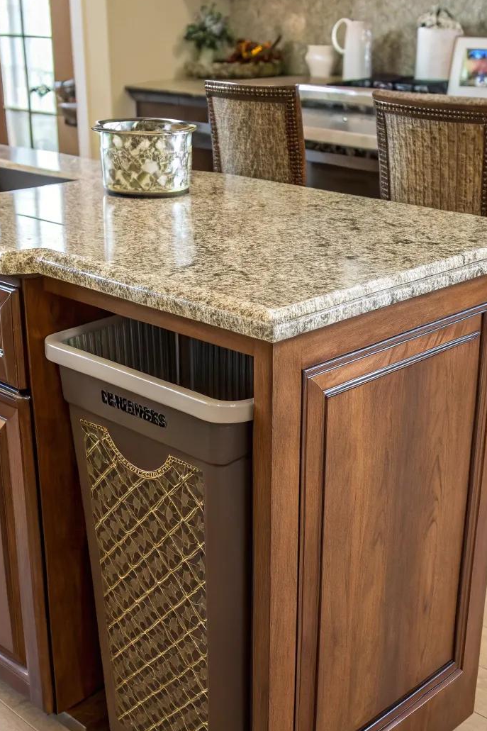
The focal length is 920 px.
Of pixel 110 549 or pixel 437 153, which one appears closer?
pixel 110 549

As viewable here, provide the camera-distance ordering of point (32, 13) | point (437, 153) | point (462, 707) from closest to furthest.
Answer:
1. point (462, 707)
2. point (437, 153)
3. point (32, 13)

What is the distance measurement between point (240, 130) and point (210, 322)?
1984mm

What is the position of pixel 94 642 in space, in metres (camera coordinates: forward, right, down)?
(1.71, -0.28, 0.52)

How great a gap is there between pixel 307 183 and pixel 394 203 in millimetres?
1541

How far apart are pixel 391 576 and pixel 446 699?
394mm

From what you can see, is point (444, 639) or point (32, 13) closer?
point (444, 639)

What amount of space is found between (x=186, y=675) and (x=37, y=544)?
0.35m

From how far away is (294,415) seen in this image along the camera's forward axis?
1187mm

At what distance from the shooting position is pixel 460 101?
2.39 meters

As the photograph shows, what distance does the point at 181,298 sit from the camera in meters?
1.20

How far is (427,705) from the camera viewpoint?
5.38 feet

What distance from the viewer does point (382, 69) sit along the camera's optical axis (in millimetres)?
4551

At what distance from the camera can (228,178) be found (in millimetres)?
2115

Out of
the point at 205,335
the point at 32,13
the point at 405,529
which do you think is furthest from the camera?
the point at 32,13

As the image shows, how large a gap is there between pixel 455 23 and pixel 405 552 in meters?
3.27

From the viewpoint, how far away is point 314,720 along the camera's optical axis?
1.40 meters

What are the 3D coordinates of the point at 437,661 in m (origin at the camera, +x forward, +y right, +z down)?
(1.65, 0.35, 0.53)

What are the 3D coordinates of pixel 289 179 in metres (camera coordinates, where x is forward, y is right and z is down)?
(2.94, 0.15, -0.59)

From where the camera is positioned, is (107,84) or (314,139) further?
(107,84)

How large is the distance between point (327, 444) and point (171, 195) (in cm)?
76

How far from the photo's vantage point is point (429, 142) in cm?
249

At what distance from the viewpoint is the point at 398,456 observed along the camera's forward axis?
54.9 inches
